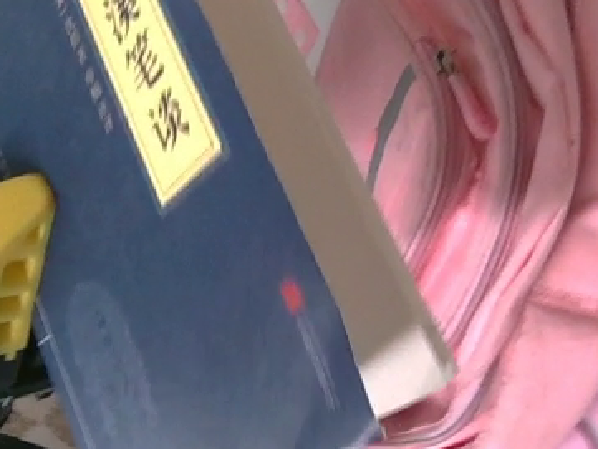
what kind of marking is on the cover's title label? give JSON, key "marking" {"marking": "dark Chinese characters written vertically"}
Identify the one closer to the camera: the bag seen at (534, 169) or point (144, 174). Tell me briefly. Should be point (144, 174).
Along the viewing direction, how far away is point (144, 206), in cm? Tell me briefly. 18.5 cm from the camera.
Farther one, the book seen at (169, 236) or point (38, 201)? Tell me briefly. Point (38, 201), I'd say.
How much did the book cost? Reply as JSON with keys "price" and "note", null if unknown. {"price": null, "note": "can't tell the price from the photo"}
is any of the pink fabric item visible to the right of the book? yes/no Yes, it's on the right.
